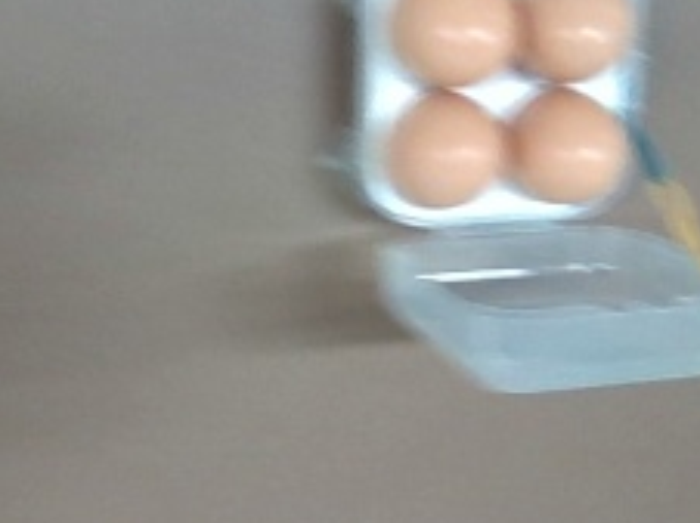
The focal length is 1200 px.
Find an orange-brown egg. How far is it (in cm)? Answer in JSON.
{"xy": [568, 137], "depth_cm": 41.5}
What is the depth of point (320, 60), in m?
0.446
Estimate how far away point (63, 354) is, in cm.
45.8
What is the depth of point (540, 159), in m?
0.417
